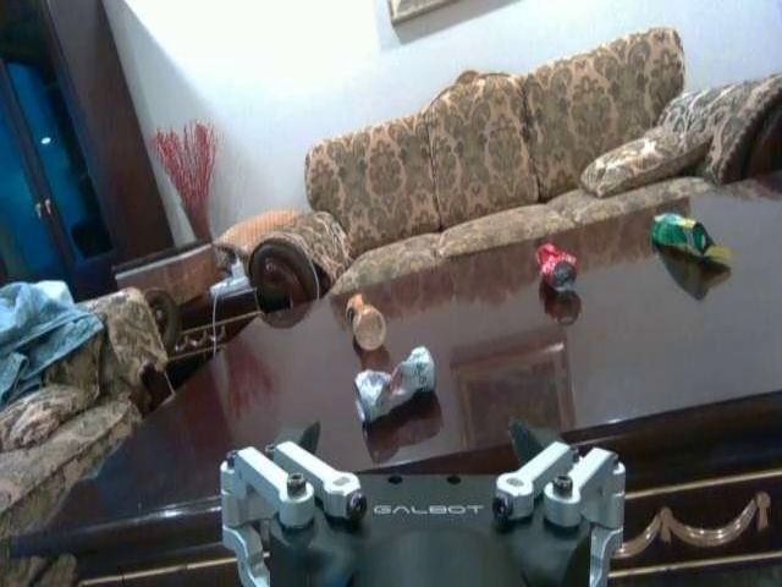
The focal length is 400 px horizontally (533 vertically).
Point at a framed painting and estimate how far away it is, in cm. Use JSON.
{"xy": [515, 378], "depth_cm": 60.4}
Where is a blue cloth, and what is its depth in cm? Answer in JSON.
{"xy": [42, 327], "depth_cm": 126.3}
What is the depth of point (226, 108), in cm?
262.7
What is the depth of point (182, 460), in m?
0.664
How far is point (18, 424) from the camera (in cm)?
112.1
